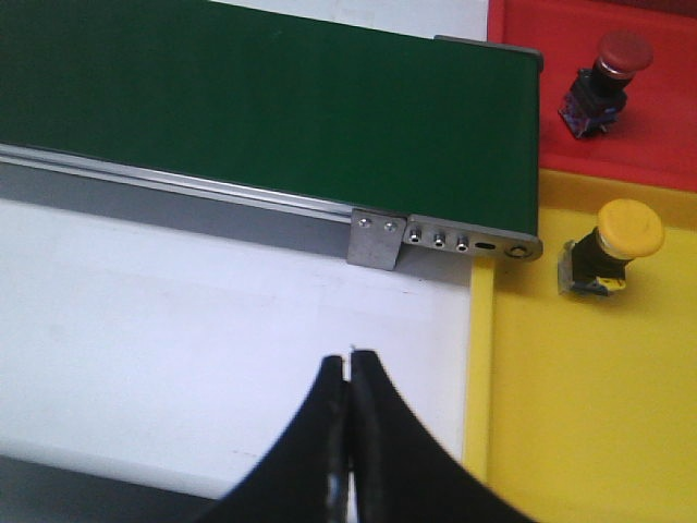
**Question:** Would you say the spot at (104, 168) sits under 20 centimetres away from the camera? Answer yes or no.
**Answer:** no

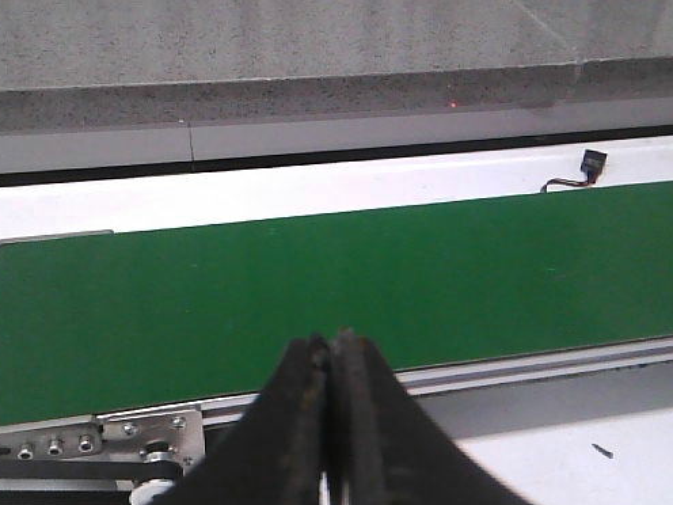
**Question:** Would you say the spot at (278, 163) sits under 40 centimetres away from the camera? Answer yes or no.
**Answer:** no

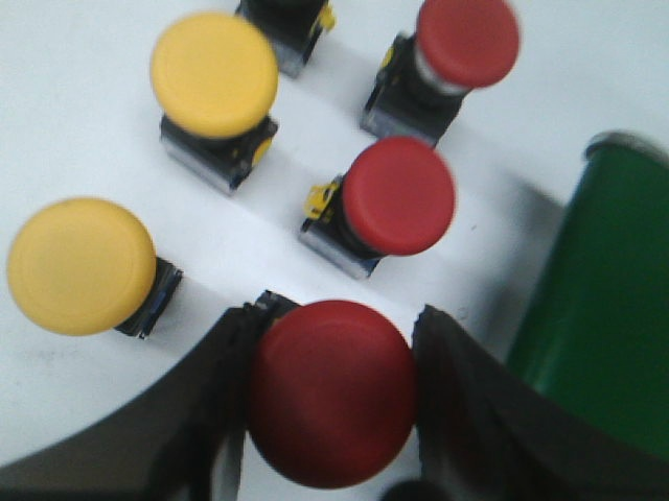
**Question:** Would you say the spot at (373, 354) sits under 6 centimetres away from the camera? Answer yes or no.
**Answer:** no

